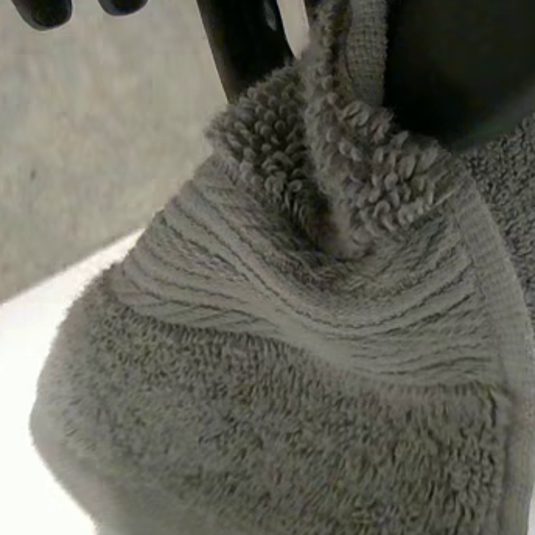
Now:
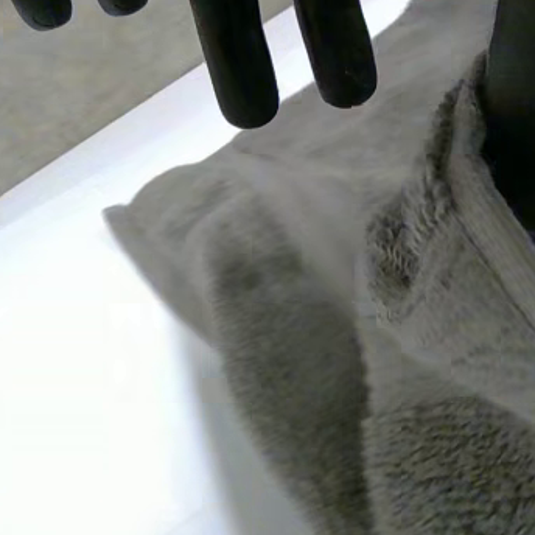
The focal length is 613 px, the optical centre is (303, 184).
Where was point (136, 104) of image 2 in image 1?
[43, 279]
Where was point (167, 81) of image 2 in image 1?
[81, 255]
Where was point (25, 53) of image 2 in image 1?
out of view
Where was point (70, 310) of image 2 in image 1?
out of view
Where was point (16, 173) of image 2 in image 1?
out of view
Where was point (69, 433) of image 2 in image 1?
out of view
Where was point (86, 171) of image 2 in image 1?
out of view
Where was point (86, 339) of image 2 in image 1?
out of view
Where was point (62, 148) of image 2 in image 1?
out of view
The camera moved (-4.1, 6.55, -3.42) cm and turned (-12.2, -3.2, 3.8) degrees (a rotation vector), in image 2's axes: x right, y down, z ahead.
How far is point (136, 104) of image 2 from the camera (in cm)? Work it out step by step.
Same point in image 1: (43, 279)
Lens distortion: small
Without the rotation = (43, 279) rotated by (12.2, 3.2, -3.8) degrees = (88, 162)
Shift in y = 162 - 104 = 58 px
Pixels from centre = 162 - 184 = -22 px
Depth = (focal length * move down - pixels from centre * move ahead) / shift = (613 * 6.55 - (-22) * (-3.42)) / 58 = (4015.15 - 75.24) / 58 = 3939.91 / 58 = 67.9 cm
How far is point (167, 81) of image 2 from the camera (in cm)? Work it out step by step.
Same point in image 1: (81, 255)
Lens distortion: small
Without the rotation = (81, 255) rotated by (12.2, 3.2, -3.8) degrees = (121, 137)
Shift in y = 137 - 81 = 56 px
Pixels from centre = 137 - 184 = -47 px
Depth = (focal length * move down - pixels from centre * move ahead) / shift = (613 * 6.55 - (-47) * (-3.42)) / 56 = (4015.15 - 160.74) / 56 = 3854.41 / 56 = 68.8 cm
